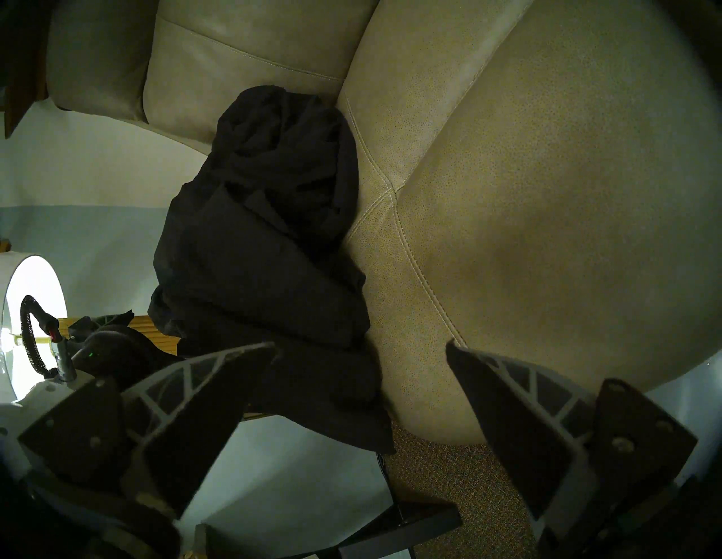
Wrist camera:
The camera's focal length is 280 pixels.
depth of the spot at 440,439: 28.2 cm
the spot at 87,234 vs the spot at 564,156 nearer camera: the spot at 564,156
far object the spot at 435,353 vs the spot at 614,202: the spot at 435,353
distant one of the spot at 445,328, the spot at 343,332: the spot at 343,332
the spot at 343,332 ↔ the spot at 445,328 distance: 10.9 cm
